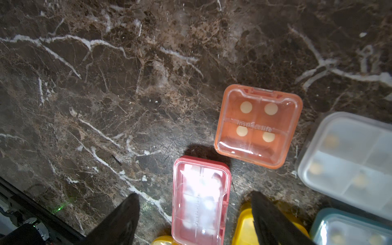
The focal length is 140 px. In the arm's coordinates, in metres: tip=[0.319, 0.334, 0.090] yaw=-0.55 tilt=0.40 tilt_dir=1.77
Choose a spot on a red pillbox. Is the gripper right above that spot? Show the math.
Red pillbox: pixel (200, 199)
Going straight down, the gripper lands at: (212, 158)
Gap right in the image ~ -0.012 m
Gap up in the image ~ -0.047 m
Image right, in the arm's axes = (cos(yaw), sin(yaw)) = (cos(-0.55), sin(-0.55)) = (0.853, -0.523)
Image up, in the arm's axes = (-sin(yaw), cos(yaw)) = (0.523, 0.853)
Move = gap right * image right + gap up * image up = -0.012 * (0.853, -0.523) + (-0.047) * (0.523, 0.853) = (-0.035, -0.034) m
New position = tip + move = (0.319, 0.334) + (-0.035, -0.034) = (0.284, 0.300) m
Length of the move = sqrt((-0.035)**2 + (-0.034)**2) = 0.049 m
Lined up (within 0.02 m)? 0.049 >= 0.02, so no
